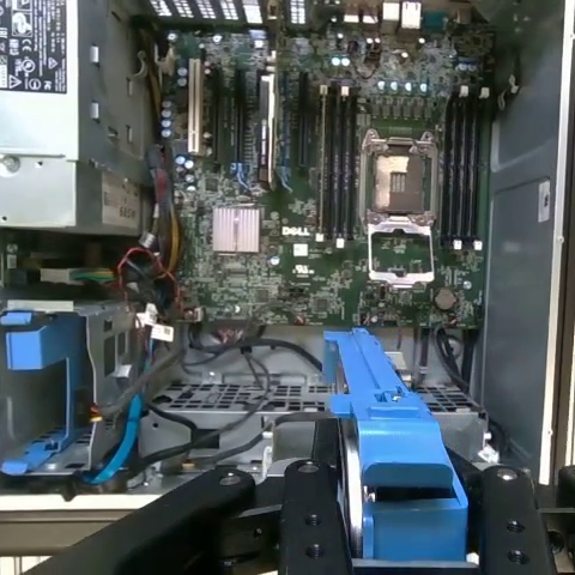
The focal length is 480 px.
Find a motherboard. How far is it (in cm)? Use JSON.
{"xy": [327, 146], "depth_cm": 46.3}
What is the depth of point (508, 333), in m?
0.420
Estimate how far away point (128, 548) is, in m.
0.083
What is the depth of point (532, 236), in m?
0.376
